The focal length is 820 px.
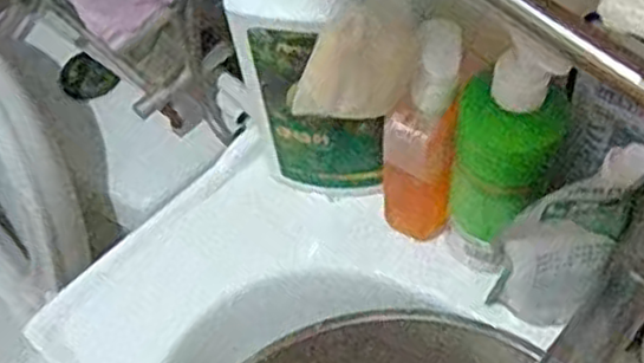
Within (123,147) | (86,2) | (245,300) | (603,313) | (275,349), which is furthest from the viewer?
(123,147)

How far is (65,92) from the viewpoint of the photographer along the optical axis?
95.6cm

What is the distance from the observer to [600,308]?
1.494ft

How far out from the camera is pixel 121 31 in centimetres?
75.4

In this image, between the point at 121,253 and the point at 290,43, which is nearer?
the point at 290,43

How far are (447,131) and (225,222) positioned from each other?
0.212m

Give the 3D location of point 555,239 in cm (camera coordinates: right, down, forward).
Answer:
(14.1, 3.5, 48.6)

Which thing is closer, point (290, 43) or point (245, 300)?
point (290, 43)

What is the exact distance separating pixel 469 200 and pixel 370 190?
0.438 ft

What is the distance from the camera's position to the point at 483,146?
0.480m

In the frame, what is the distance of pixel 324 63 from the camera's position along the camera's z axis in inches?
17.98

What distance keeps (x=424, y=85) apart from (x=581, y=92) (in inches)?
3.71

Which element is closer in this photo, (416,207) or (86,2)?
(416,207)

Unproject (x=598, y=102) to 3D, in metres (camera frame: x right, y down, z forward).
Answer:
(0.163, -0.046, 0.466)

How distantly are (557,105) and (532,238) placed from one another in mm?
85

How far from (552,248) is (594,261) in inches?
1.39

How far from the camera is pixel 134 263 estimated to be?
62.7cm

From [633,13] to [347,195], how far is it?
402 millimetres

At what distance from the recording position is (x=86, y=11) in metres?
0.772

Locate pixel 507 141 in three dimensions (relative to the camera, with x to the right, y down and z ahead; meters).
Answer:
(0.108, -0.023, 0.470)

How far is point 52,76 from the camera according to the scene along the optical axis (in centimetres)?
98.6

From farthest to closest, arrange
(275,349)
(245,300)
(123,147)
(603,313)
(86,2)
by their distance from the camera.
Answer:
(123,147) > (86,2) > (245,300) > (275,349) > (603,313)

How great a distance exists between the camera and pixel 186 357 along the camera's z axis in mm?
595
